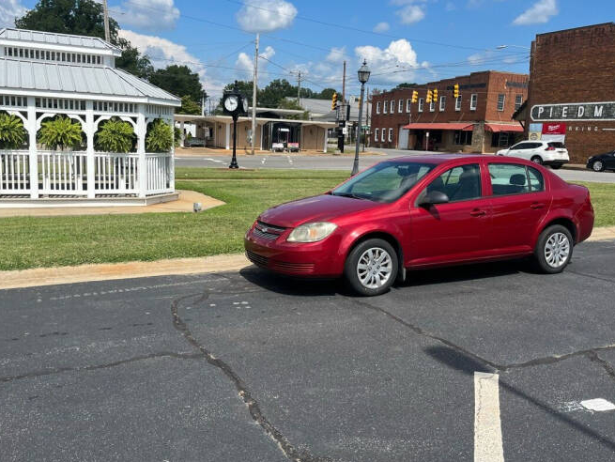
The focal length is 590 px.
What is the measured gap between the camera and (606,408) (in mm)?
4002

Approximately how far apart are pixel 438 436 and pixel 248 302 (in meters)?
3.04

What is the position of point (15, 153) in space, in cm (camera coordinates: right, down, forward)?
(-663, -176, 1309)

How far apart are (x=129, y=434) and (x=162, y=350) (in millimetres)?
1356

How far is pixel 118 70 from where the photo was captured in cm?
1565

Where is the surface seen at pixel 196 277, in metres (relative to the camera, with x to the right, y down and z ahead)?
(-1.40, 0.59, 7.35)

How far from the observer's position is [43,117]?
1328cm

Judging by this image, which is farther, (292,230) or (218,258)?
(218,258)

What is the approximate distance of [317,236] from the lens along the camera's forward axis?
20.5ft

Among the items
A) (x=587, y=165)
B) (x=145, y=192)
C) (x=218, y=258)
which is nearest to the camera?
(x=218, y=258)

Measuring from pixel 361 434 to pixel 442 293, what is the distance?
349 centimetres

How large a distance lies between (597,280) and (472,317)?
2.72 metres

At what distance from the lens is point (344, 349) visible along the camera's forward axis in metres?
4.93

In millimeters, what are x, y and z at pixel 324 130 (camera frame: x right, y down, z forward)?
(1821, -10882, 64101)

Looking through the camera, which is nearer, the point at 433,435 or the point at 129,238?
the point at 433,435

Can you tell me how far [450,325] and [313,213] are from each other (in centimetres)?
191

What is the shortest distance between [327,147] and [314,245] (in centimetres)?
6493

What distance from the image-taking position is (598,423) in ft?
12.4

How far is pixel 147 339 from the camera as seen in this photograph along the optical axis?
5.03 meters

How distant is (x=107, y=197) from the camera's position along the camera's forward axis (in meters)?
13.9

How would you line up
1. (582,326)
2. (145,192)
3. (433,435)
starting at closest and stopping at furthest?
(433,435)
(582,326)
(145,192)

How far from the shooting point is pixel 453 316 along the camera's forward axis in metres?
5.90

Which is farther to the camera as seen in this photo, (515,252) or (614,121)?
(614,121)
